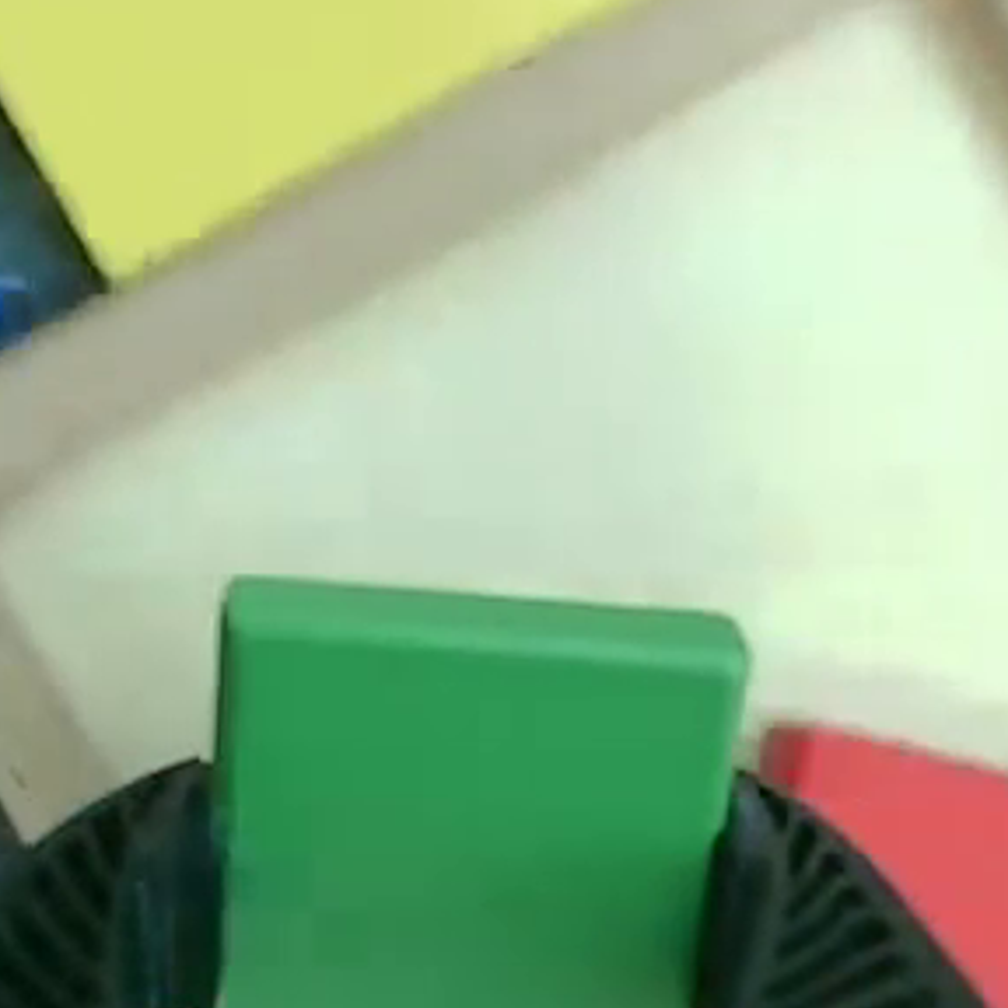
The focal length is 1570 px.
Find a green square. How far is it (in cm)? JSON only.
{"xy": [474, 789], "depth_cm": 11.0}
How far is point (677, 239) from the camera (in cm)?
14.6
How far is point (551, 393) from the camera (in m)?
0.145
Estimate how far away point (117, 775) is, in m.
0.140
